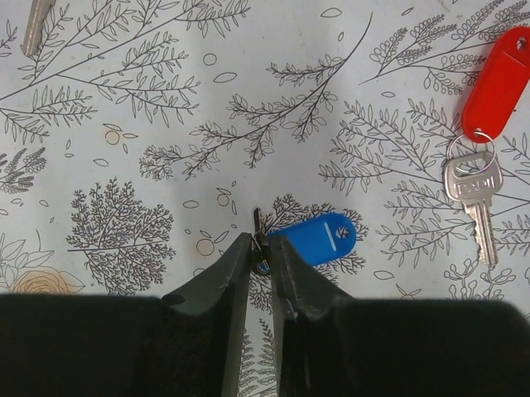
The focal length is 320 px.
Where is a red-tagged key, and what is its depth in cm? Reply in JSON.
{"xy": [505, 76], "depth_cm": 13.3}
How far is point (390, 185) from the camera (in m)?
0.15
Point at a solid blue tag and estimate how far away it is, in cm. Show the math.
Position in the image: (323, 239)
Endpoints: (308, 220), (323, 263)
Size in pixels = sqrt((323 - 308)^2 + (263 - 220)^2) = 46 px
Real size ≈ 2.2 cm
Depth = focal length * real size / size in pixels = 320 * 2.2 / 46 = 15.3 cm
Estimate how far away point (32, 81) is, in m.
0.16
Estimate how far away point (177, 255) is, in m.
0.16
